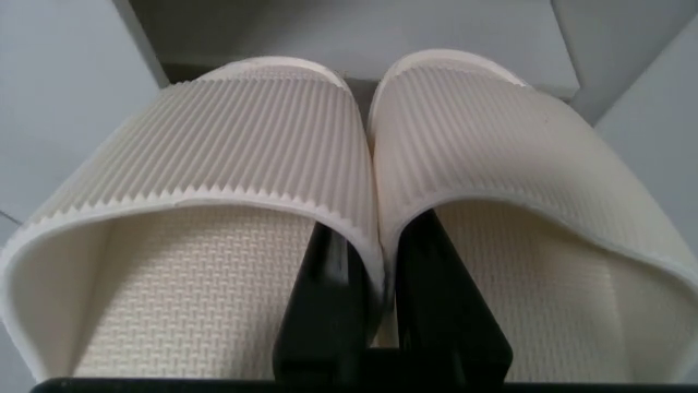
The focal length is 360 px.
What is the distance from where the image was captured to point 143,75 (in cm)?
18.8

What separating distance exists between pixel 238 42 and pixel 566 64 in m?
0.23

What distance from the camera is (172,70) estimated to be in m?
0.26

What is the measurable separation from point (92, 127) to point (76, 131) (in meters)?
0.01

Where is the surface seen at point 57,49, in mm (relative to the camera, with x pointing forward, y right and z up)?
(179, -147, 74)

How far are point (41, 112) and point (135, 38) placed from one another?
10.3 centimetres

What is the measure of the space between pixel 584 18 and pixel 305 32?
7.15 inches

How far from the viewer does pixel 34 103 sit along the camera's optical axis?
214mm

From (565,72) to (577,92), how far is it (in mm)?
15

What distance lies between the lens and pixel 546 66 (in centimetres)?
23.0

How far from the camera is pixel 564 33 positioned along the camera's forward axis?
0.791 feet

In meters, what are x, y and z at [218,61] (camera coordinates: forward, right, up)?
(0.253, -0.092, 0.096)

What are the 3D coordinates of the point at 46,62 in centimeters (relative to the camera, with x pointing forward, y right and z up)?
(18.7, -15.9, 7.0)

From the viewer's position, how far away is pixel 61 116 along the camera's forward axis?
221 millimetres

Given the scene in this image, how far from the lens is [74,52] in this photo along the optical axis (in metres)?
0.18

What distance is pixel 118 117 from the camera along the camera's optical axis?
216 mm

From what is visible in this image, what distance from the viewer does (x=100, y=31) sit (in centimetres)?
16.7

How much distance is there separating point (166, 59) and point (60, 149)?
0.324ft
